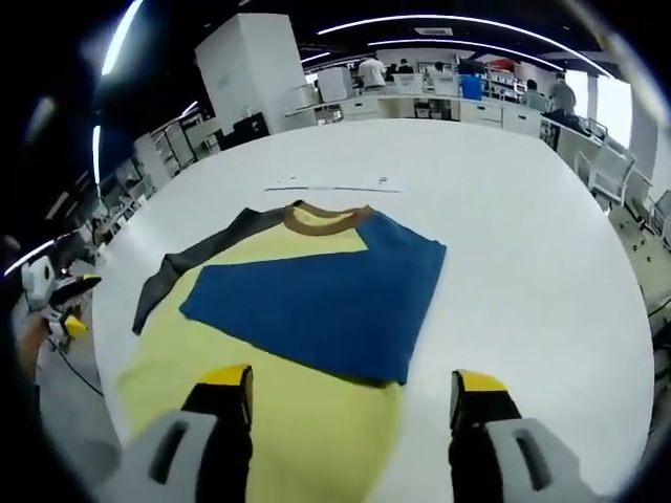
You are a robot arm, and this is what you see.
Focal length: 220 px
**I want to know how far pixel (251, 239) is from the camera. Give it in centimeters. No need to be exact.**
31 centimeters.

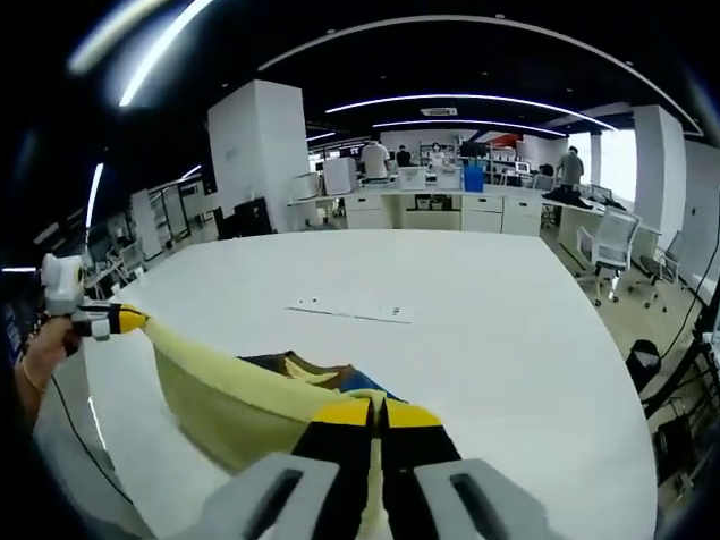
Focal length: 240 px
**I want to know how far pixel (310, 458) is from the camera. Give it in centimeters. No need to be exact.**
6 centimeters.

